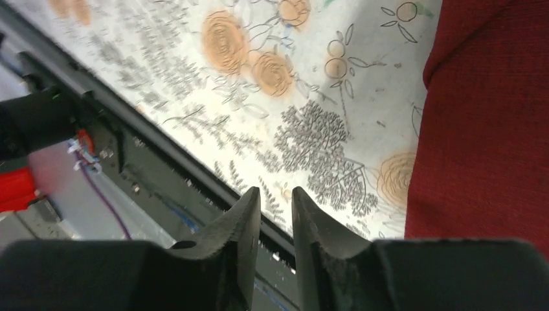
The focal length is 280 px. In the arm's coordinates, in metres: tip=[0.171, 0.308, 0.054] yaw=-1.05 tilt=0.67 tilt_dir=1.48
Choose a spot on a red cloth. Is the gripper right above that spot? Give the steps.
Red cloth: at (479, 192)
Where the gripper would land: (317, 155)
Offset right in the picture ≈ 0.087 m
Offset up in the picture ≈ 0.015 m (as if seen from straight overhead; perspective puts the point's pixel below the landing spot)
Picture right, in the arm's axes = (cos(yaw), sin(yaw)) = (cos(-1.05), sin(-1.05)) = (0.498, -0.867)
Picture up, in the arm's axes = (-sin(yaw), cos(yaw)) = (0.867, 0.498)
Move = offset right * picture right + offset up * picture up = 0.087 * (0.498, -0.867) + 0.015 * (0.867, 0.498) = (0.056, -0.068) m
Goal = tip + move = (0.171, 0.308) + (0.056, -0.068) = (0.227, 0.240) m
Distance to move = sqrt(0.056^2 + (-0.068)^2) = 0.088 m
Lined up (within 0.02 m)? 0.088 >= 0.02, so no
